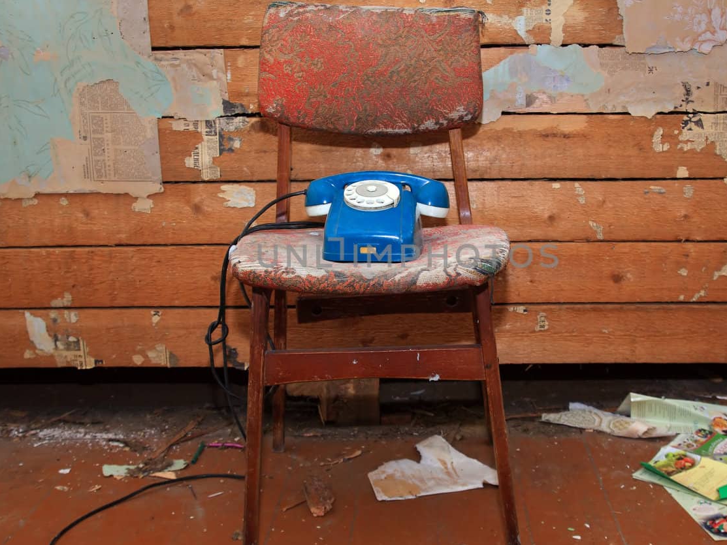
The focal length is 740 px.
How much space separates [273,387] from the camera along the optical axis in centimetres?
178

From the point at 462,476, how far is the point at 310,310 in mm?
490

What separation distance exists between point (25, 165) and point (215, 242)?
1.51ft

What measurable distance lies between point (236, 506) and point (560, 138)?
105cm

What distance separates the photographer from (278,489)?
156 cm

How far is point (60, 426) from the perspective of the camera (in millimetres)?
1916

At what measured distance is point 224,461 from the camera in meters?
1.69

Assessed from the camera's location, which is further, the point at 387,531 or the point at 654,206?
the point at 654,206

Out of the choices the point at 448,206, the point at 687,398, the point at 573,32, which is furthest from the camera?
the point at 687,398

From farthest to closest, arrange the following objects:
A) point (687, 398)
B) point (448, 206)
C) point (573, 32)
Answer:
point (687, 398)
point (573, 32)
point (448, 206)

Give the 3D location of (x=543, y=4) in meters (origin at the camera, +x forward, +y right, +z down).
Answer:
(1.60, 0.40, -0.59)

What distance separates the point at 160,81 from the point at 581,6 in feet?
3.11

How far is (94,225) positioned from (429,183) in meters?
0.85

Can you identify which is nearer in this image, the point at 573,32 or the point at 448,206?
the point at 448,206

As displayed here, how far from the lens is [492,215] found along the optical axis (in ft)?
5.56

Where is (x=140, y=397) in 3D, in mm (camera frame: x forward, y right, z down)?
(2083, -610, 341)

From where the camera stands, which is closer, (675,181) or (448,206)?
(448,206)

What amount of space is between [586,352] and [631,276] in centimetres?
21

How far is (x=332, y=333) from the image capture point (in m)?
1.79

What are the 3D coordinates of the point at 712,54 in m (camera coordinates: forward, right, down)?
(1.58, 0.77, -0.48)

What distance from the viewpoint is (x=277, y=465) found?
1660 millimetres

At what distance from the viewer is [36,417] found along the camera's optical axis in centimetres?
197

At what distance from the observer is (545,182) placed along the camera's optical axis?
168 centimetres
